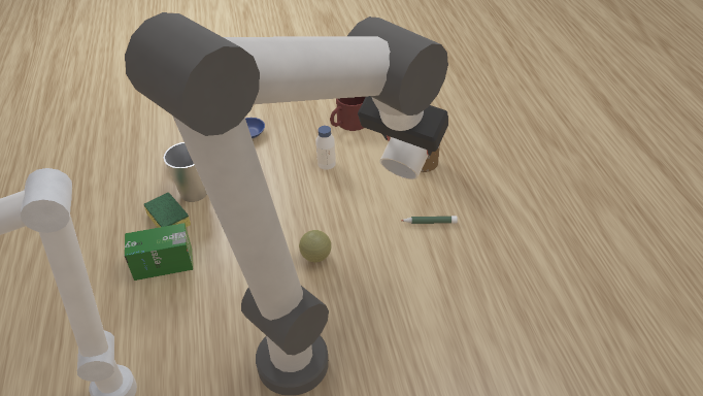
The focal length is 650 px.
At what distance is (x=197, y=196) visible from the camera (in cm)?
147.4

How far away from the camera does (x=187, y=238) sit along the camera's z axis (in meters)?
1.316

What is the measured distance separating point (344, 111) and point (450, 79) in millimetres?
371

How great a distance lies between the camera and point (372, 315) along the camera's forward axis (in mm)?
1242

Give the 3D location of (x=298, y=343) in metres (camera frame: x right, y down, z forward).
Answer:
(-0.085, 0.233, 1.030)

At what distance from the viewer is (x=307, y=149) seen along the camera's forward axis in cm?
161.4

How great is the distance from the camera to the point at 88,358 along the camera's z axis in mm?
1014

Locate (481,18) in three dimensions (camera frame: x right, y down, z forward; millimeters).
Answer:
(414, -572, 2074)

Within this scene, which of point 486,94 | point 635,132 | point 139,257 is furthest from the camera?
point 486,94

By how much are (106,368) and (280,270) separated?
35.6 cm

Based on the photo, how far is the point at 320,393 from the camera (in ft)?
3.682

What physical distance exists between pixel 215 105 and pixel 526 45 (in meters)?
1.486

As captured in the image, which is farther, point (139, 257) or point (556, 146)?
point (556, 146)

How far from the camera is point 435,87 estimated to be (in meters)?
0.861

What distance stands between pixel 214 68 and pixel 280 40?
0.385ft

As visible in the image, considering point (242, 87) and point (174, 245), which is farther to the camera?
point (174, 245)

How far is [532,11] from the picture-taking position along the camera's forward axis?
6.871 feet
